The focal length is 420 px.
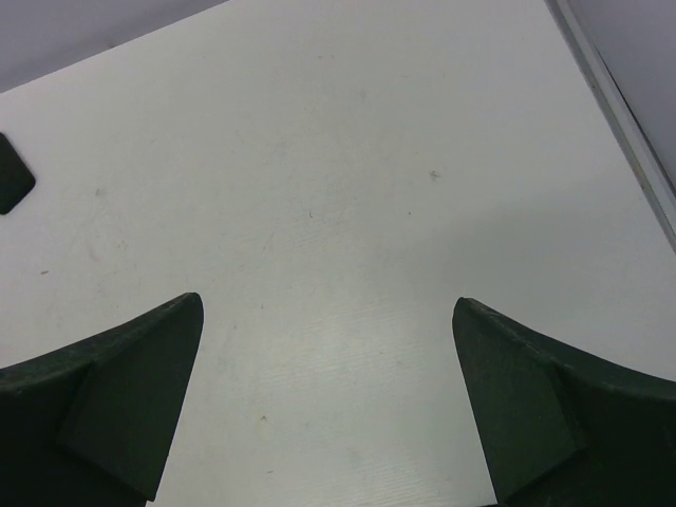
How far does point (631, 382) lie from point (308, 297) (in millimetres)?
386

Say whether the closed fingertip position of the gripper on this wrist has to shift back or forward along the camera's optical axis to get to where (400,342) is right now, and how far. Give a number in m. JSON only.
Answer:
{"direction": "forward", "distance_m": 0.263}

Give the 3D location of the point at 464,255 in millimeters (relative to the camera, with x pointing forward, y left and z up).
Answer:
(421, -130, -3)

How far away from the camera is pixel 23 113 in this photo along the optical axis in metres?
0.658

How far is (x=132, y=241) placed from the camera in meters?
0.530

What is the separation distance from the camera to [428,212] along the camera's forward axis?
442mm

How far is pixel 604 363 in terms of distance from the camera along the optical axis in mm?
83

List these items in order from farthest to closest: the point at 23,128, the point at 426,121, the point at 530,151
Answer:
the point at 23,128 > the point at 426,121 > the point at 530,151

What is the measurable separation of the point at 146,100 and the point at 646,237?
2.091 feet

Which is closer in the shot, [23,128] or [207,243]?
[207,243]

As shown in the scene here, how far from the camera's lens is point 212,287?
48.1cm

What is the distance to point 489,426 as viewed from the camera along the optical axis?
4.50 inches

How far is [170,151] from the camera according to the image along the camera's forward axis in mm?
557

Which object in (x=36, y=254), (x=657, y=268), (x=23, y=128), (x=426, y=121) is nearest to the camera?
(x=657, y=268)

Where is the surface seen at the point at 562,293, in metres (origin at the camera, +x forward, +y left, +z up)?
(0.388, -0.213, -0.039)

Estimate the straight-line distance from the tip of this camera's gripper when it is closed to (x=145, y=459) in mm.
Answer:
72

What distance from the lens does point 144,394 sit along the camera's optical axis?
102mm

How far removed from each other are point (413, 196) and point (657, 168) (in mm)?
238

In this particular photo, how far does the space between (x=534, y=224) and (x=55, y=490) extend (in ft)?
1.396

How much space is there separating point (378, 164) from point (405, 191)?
47 millimetres

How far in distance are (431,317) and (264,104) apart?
13.52 inches

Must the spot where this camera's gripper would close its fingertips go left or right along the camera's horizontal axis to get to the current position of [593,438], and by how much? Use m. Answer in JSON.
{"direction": "right", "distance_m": 0.047}

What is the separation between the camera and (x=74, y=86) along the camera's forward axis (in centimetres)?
64.7

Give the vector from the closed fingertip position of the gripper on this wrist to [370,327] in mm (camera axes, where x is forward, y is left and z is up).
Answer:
(274, -38, -58)

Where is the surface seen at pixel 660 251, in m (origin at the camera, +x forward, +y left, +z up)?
(0.377, -0.298, 0.000)

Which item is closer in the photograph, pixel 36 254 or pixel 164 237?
pixel 164 237

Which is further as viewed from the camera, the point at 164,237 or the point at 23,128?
the point at 23,128
